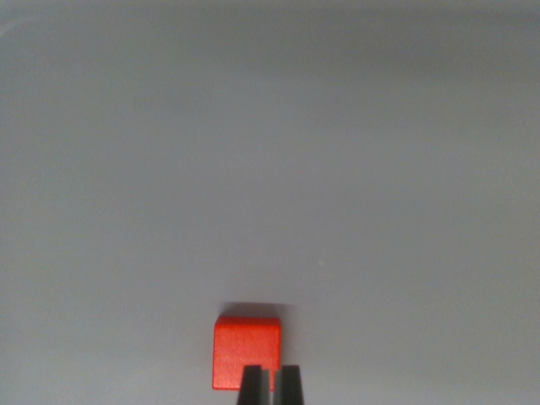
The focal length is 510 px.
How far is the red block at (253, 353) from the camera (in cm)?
33.2
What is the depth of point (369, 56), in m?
0.355
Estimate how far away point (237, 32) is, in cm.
35.5
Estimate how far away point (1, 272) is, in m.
0.361
